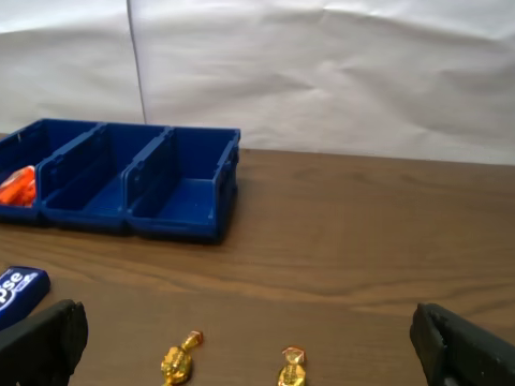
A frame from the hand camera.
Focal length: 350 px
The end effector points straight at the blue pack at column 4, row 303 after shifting 20.6cm to the left and 13.9cm down.
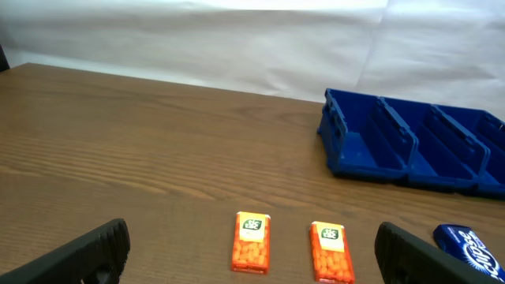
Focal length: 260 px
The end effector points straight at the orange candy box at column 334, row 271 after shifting 7.9cm to the right and 15.1cm down.
